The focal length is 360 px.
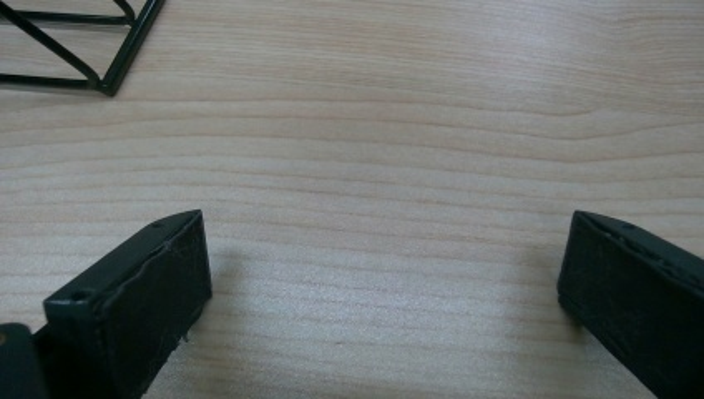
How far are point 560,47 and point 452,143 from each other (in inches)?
2.52

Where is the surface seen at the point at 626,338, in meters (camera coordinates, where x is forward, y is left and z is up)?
(0.067, -0.052, -0.026)

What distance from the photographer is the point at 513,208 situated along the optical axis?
0.106 metres

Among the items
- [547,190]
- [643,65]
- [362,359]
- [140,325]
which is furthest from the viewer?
[643,65]

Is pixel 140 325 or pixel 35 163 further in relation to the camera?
pixel 35 163

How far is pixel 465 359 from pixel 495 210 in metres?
0.043

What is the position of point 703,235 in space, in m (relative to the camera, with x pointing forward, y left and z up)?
(0.101, -0.099, -0.010)

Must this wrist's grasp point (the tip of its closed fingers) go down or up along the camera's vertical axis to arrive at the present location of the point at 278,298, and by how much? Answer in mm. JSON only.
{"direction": "down", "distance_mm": 19}

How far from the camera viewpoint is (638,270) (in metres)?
0.064

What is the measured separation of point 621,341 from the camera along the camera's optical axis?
68 millimetres

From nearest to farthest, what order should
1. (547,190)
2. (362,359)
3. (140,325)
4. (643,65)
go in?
(140,325), (362,359), (547,190), (643,65)

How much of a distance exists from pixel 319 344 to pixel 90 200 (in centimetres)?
8.1

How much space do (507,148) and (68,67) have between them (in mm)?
159

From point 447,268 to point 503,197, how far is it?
2.9 centimetres

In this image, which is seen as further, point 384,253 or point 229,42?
point 229,42

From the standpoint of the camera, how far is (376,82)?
5.05 inches

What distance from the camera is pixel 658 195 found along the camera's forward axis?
107mm

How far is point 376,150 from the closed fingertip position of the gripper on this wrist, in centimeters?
2.2

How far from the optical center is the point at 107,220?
0.105 metres

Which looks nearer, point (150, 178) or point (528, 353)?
point (528, 353)

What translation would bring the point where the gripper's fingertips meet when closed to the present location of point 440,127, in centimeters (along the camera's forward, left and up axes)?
(0.7, -2.1, 3.0)

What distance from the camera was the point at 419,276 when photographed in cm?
9.7

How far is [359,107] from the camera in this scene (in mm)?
123

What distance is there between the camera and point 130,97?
0.126 m

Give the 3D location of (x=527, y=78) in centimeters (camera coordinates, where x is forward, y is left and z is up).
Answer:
(12.8, -6.3, 4.3)

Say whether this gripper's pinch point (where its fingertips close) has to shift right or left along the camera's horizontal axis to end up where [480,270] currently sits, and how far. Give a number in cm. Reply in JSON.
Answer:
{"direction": "right", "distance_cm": 2.6}

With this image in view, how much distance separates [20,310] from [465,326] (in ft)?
0.378
